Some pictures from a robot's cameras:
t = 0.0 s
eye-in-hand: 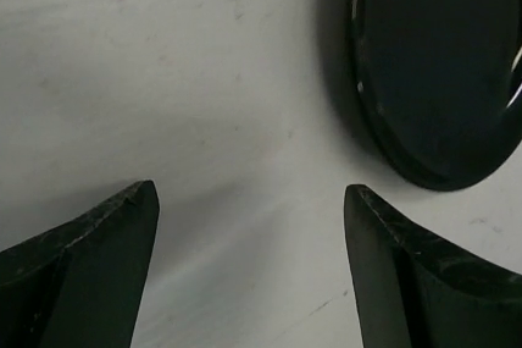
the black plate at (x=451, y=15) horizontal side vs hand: right
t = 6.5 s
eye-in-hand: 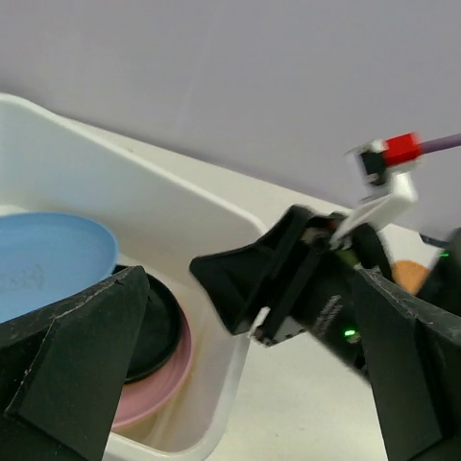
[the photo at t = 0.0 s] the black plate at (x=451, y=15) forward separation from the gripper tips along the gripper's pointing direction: 0.095m
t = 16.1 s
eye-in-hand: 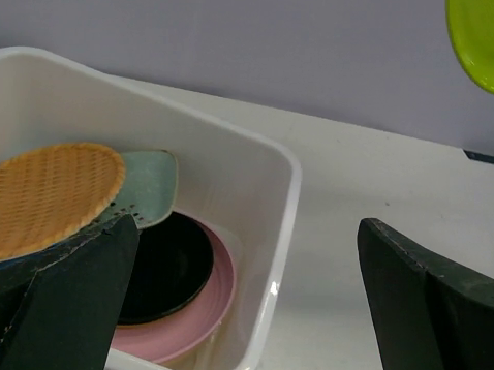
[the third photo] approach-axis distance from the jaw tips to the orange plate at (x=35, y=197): 0.158m
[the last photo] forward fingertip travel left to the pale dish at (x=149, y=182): 0.192m
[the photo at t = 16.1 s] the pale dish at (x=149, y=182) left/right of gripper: left
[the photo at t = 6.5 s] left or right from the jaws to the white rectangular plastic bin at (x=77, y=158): left
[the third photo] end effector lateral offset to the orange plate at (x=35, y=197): left: 0.220m
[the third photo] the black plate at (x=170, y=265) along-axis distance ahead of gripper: 0.115m
